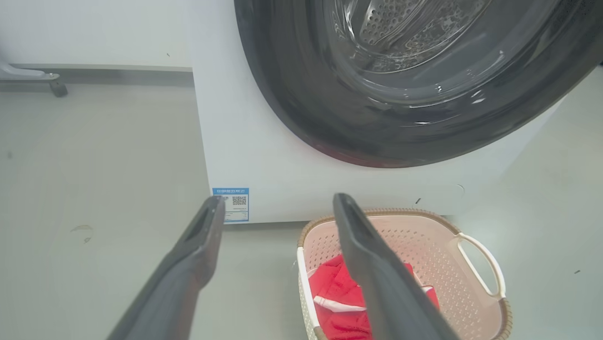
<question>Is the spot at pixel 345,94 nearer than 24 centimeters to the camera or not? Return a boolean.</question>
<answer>false</answer>
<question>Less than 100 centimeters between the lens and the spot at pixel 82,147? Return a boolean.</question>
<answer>true</answer>
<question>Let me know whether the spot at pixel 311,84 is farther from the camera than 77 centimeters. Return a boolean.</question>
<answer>false</answer>
